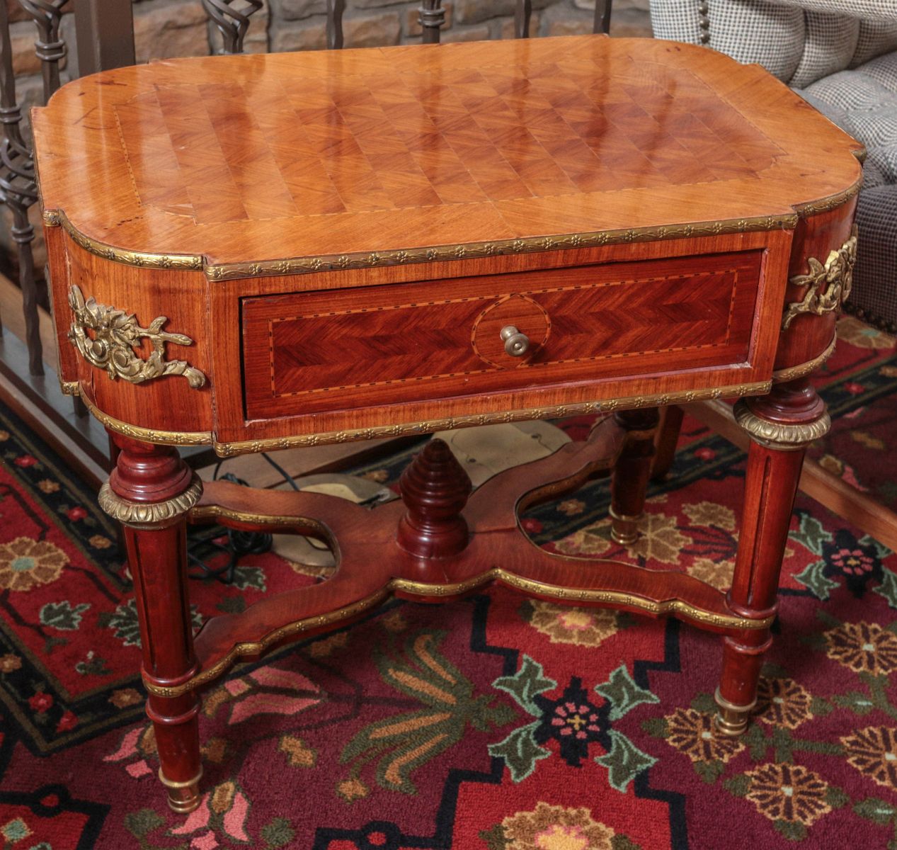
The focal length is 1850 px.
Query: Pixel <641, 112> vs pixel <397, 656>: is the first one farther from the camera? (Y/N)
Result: N
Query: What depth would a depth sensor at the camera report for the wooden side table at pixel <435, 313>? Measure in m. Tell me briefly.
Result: Looks like 1.44 m.
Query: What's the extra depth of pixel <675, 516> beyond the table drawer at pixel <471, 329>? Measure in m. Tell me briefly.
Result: Around 0.71 m, I think.
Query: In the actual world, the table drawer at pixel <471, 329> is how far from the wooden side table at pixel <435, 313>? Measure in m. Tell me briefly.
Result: Straight line: 0.03 m.
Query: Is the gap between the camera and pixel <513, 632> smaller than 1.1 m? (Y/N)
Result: N
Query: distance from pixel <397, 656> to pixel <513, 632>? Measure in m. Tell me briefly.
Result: ~0.13 m
